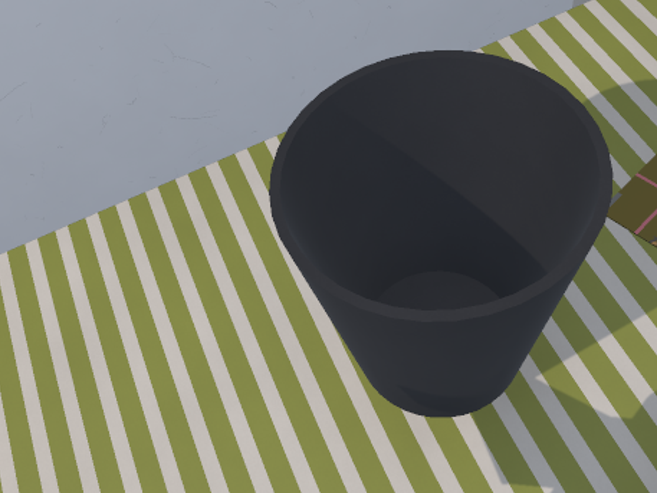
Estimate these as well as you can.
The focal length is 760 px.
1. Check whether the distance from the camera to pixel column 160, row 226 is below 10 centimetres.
No
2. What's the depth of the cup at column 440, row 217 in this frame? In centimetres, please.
27.6 centimetres
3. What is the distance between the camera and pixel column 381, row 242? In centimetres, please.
27.8 centimetres
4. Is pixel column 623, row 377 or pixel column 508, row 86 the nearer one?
Pixel column 508, row 86
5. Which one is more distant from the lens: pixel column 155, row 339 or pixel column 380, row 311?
Pixel column 155, row 339
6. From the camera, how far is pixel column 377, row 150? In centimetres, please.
24.6 centimetres
